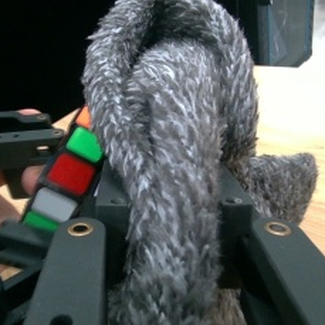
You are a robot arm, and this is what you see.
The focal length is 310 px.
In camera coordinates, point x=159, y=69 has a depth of 0.087 metres.
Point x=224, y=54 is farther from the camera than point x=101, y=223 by 0.023 metres.
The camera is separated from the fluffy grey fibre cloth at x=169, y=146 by 0.076 metres.
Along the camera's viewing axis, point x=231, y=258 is 0.081 metres out.
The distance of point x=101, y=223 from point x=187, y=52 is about 0.056 metres.
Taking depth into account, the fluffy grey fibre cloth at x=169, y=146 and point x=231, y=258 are 0.033 metres apart.
